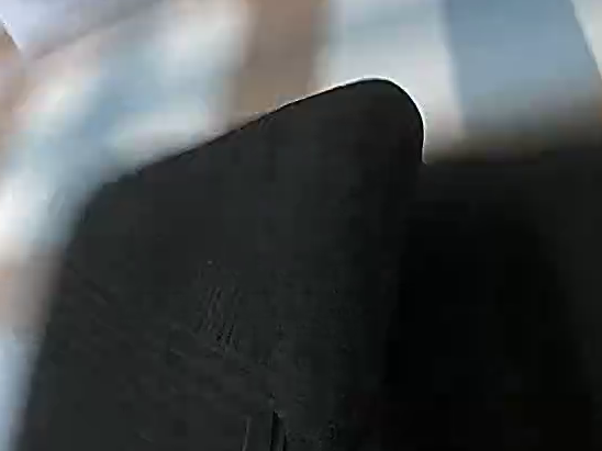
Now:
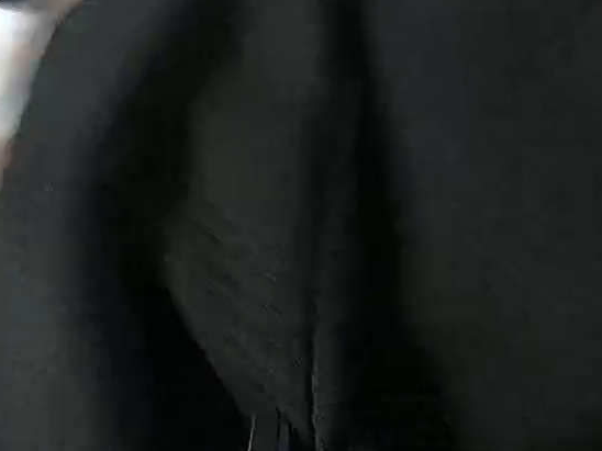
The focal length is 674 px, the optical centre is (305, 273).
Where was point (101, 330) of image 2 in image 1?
out of view
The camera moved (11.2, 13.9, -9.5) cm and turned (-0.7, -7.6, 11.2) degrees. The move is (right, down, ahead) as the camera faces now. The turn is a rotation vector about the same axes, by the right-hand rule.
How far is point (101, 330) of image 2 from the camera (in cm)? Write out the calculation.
In image 1: out of view, so can't triangulate
Estimated depth ≈ 14.7 cm
